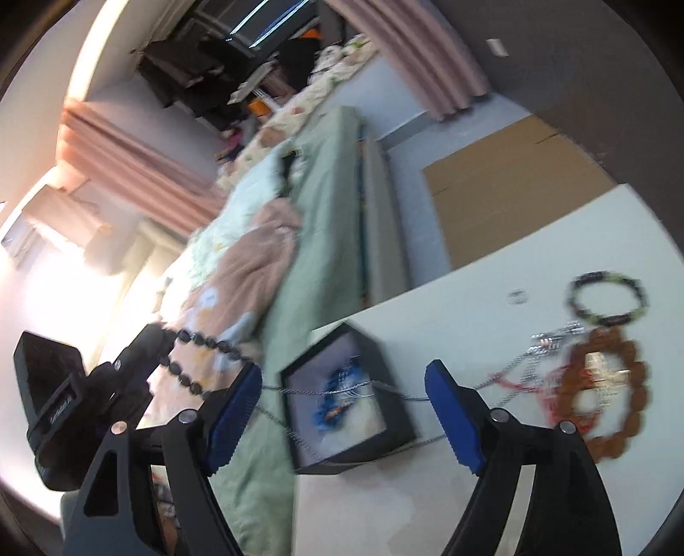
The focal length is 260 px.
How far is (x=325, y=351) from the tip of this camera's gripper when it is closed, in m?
0.141

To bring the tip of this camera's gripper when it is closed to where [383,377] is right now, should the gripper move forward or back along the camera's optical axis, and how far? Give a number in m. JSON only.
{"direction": "forward", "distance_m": 0.088}

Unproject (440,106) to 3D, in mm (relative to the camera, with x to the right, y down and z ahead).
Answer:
(550, -1039, 1121)

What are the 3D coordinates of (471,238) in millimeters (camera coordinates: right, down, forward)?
(433, -181, 793)

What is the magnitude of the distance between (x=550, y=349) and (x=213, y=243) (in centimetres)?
110.3

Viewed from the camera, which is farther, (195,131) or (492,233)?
(195,131)

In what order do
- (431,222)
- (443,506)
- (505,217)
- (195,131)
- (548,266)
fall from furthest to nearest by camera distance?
1. (195,131)
2. (431,222)
3. (505,217)
4. (548,266)
5. (443,506)

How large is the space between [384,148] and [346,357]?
161.7 cm

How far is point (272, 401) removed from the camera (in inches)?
14.34

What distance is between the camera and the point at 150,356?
0.132m

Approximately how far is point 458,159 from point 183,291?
1.484 m

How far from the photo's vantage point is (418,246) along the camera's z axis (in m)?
0.956

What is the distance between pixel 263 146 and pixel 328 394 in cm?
174.8

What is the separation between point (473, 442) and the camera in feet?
0.217

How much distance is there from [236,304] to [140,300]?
1.487 m

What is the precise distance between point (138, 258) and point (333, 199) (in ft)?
7.299

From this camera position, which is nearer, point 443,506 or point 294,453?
point 443,506

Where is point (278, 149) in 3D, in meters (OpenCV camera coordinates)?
(-0.238, -0.541, 0.865)

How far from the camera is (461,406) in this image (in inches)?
3.07

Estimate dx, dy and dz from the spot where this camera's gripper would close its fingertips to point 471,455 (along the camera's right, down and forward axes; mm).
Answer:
(40, 15, -64)

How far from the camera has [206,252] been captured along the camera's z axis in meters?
1.058

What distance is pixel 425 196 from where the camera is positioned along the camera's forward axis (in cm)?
106.6

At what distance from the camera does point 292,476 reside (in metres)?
0.268

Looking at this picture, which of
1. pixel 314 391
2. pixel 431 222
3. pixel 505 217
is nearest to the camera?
pixel 314 391

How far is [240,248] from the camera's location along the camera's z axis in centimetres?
57.8

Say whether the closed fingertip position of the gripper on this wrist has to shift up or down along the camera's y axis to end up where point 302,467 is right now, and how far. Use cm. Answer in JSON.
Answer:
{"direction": "down", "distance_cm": 11.3}

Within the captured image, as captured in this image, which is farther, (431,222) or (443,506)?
(431,222)
